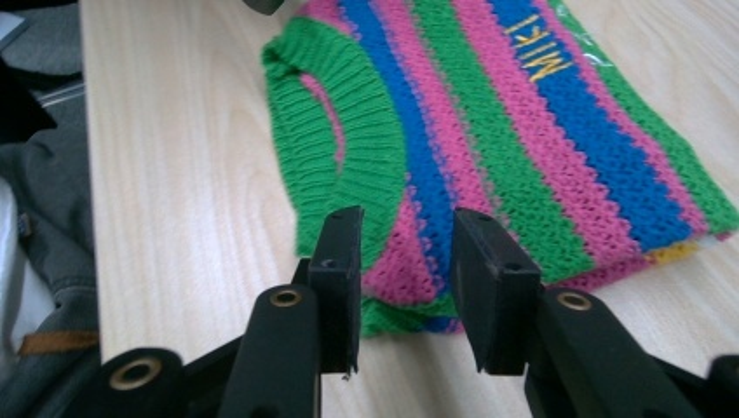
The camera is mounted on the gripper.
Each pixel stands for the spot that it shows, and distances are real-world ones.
Straight-line distance, the point at (448, 93) to the point at (204, 150): 10.7 centimetres.
Straight-line distance, the point at (466, 272) to the point at (101, 138): 17.9 centimetres.
Straight-line distance, the point at (135, 161) to the point at (58, 229): 14.5 centimetres.
From the camera, the point at (58, 229) is more distant than the point at (448, 93) by 11.1 centimetres.
